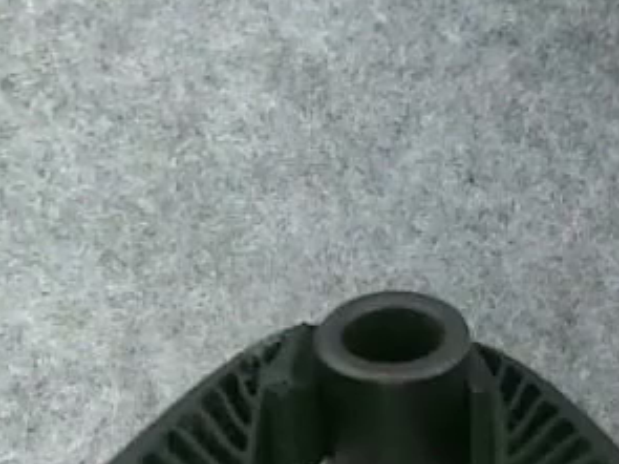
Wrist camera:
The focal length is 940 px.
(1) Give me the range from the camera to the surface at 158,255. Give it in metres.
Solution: Roughly 0.259 metres.
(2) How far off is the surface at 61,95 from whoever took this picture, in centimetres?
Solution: Roughly 26.2 centimetres.
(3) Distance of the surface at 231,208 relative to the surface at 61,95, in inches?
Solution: Roughly 2.1 inches.
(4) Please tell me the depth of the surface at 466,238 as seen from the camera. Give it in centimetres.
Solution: Roughly 24.7 centimetres.
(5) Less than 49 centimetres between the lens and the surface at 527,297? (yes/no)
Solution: Yes.
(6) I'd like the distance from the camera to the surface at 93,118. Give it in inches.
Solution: Roughly 10.3 inches.
